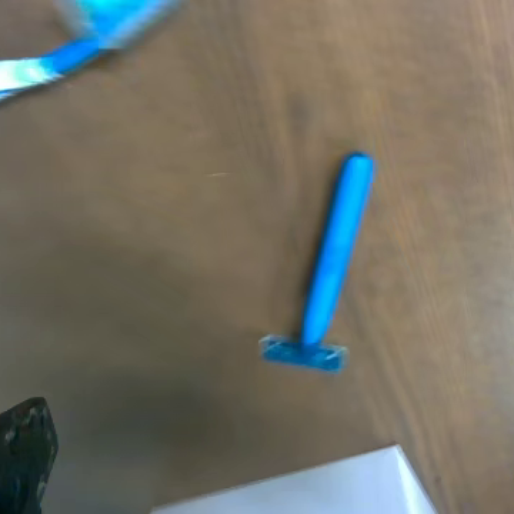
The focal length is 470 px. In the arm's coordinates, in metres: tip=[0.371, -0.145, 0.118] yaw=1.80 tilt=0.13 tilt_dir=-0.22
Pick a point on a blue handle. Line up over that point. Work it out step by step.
Blue handle: pixel (356, 180)
Going straight down, the gripper lands at: (295, 184)
Offset right in the image ≈ 0.025 m
Offset up in the image ≈ 0.005 m
Image right, in the arm's axes = (cos(yaw), sin(yaw)) = (cos(1.80), sin(1.80)) = (-0.227, 0.974)
Image up, in the arm's axes = (-sin(yaw), cos(yaw)) = (-0.974, -0.227)
Move = offset right · image right + offset up · image up = 0.025 · (-0.227, 0.974) + 0.005 · (-0.974, -0.227) = (-0.011, 0.023) m
Goal = tip + move = (0.371, -0.145) + (-0.011, 0.023) = (0.360, -0.122) m
Distance to move = √((-0.011)² + 0.023²) = 0.025 m
Lined up before the move (within 0.02 m)? 0.025 ≥ 0.02, so no
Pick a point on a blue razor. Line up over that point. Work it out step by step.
Blue razor: pixel (112, 22)
Going straight down, the gripper lands at: (295, 184)
Offset right in the image ≈ -0.067 m
Offset up in the image ≈ 0.065 m
Image right, in the arm's axes = (cos(yaw), sin(yaw)) = (cos(1.80), sin(1.80)) = (-0.227, 0.974)
Image up, in the arm's axes = (-sin(yaw), cos(yaw)) = (-0.974, -0.227)
Move = offset right · image right + offset up · image up = -0.067 · (-0.227, 0.974) + 0.065 · (-0.974, -0.227) = (-0.048, -0.080) m
Goal = tip + move = (0.371, -0.145) + (-0.048, -0.080) = (0.323, -0.225) m
Distance to move = √((-0.048)² + (-0.080)²) = 0.093 m
Lined up before the move (within 0.02 m)? 0.093 ≥ 0.02, so no
